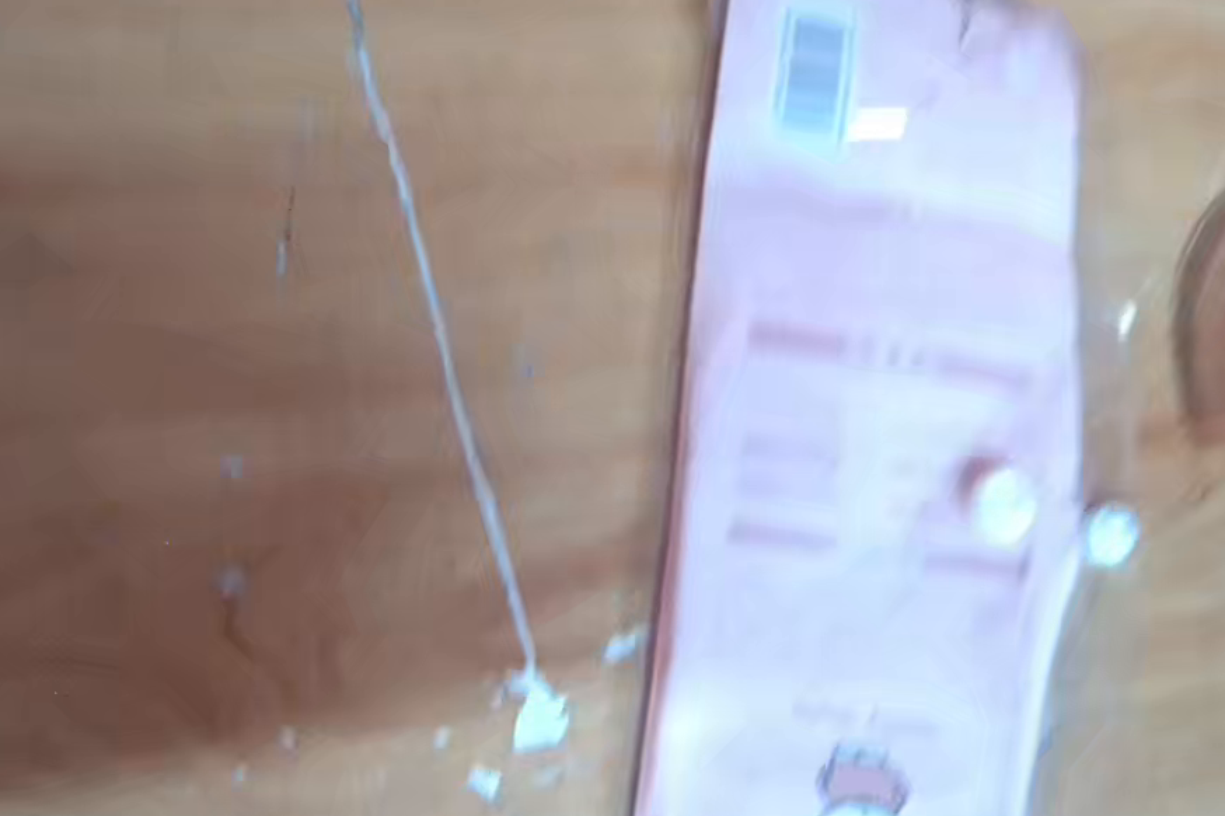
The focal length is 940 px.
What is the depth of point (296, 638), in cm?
16.3
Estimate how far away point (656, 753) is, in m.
0.175
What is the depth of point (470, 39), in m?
0.190
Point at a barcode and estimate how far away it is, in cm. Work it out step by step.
Location: (813, 38)
Endpoints: (807, 137), (820, 15)
Size in pixels = √((820 − 807)² + (137 − 15)²) = 123 px
Real size ≈ 2.5 cm
Distance = focal length × real size / size in pixels = 940 × 2.5 / 123 = 19.1 cm
